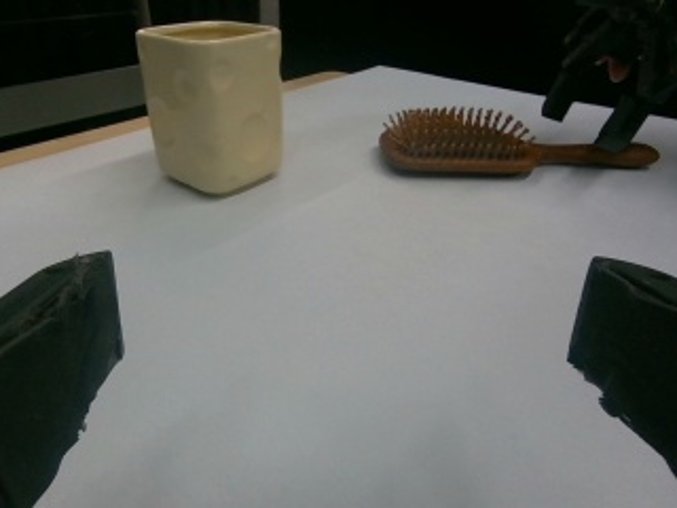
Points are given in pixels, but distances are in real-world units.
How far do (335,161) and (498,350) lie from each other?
9.38 inches

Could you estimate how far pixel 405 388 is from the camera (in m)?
0.202

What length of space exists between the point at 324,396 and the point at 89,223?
212mm

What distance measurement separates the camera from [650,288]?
0.254 feet

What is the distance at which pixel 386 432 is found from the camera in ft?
0.597

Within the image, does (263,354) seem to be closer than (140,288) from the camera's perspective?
Yes

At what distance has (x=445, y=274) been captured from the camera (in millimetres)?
275

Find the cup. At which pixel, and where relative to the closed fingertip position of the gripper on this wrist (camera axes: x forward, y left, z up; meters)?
[214,106], offset (0.185, 0.083, 0.105)

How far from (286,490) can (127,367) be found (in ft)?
0.301

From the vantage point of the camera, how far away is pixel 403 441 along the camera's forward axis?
0.180 m

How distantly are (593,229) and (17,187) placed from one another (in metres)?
0.430

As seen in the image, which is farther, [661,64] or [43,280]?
[661,64]

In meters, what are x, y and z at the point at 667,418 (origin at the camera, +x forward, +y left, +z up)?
(0.074, -0.051, -0.025)

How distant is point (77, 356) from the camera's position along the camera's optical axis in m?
0.073

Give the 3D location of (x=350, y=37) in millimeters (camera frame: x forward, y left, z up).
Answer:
(1471, -35, 693)

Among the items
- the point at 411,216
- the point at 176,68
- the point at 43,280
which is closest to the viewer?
the point at 43,280

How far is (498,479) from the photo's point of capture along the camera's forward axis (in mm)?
170

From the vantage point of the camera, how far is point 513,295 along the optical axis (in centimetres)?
26.2
